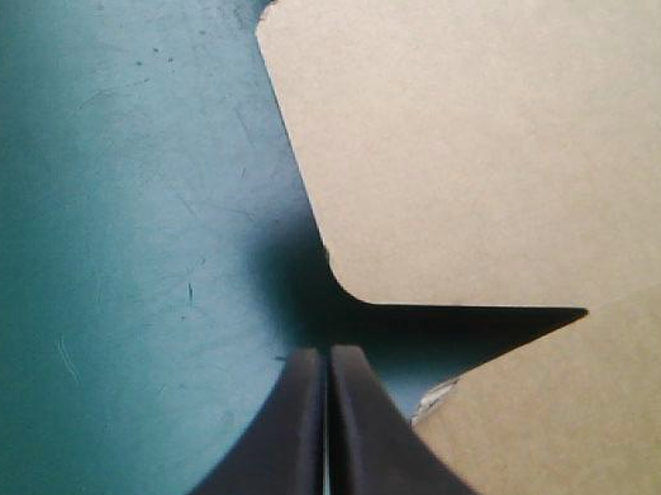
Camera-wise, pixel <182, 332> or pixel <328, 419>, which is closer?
pixel <328, 419>

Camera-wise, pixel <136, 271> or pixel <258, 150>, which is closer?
pixel <136, 271>

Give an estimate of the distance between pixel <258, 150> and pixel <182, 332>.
10.7 centimetres

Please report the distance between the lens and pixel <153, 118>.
32.0 centimetres

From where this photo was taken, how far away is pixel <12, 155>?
29.4 centimetres

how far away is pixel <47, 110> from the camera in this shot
31.0 centimetres

